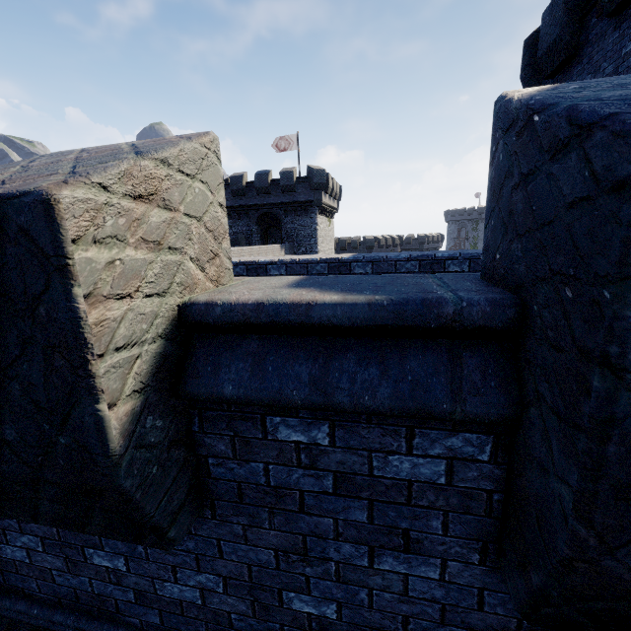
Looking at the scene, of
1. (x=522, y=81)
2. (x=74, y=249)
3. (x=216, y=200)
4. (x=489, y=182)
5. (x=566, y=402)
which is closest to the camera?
(x=566, y=402)

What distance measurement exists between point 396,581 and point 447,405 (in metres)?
1.15

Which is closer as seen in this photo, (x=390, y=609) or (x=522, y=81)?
(x=390, y=609)

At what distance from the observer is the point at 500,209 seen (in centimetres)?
157

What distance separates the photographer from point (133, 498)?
1.40m

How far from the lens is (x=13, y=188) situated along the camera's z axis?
1119mm

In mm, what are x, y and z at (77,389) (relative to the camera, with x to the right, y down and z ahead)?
(-912, 285, 1208)

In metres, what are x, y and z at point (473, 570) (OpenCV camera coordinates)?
(0.81, 1.30, 1.62)

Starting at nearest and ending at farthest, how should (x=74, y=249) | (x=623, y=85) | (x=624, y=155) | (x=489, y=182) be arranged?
(x=624, y=155), (x=74, y=249), (x=623, y=85), (x=489, y=182)

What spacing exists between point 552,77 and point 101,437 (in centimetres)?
1432

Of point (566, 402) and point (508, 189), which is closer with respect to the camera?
point (566, 402)

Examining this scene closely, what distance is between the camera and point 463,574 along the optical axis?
1.63 meters

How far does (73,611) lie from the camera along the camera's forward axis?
8.23 feet

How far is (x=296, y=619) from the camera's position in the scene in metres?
1.99

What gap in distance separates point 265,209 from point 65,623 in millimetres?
31512

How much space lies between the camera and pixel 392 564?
5.64ft

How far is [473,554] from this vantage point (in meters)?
1.59

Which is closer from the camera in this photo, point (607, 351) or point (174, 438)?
point (607, 351)

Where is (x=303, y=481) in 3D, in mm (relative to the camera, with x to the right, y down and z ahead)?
(-67, 905, 1719)

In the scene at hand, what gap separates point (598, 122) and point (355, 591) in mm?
2390

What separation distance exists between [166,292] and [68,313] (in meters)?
0.48

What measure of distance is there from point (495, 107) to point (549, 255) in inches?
42.4

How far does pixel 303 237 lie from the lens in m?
31.0
